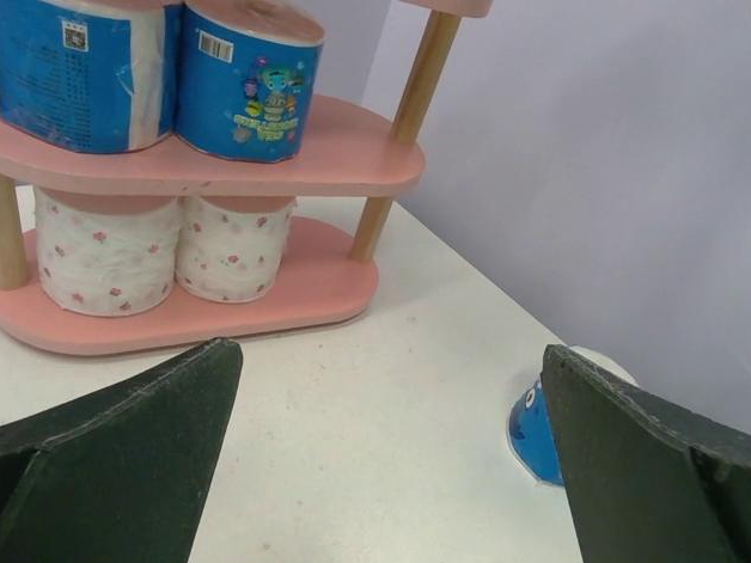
how far till the fingertips are even with the white roll located at (x=104, y=254)
around 20.5 cm
Estimate depth: the blue roll located at (x=251, y=41).
around 35.7 cm
Find the left/right offset of the white barcode sticker located at (x=213, y=44) relative to the tips of the gripper.
13.3 cm left
The white roll located at (x=104, y=254) is on the left or the right of the end effector?
left
State the lateral offset of the bottom board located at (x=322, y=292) with respect to the gripper tips.
9.3 cm left
what sideways move puts the gripper in line with the blue roll located at (x=251, y=41)?
10.5 cm left
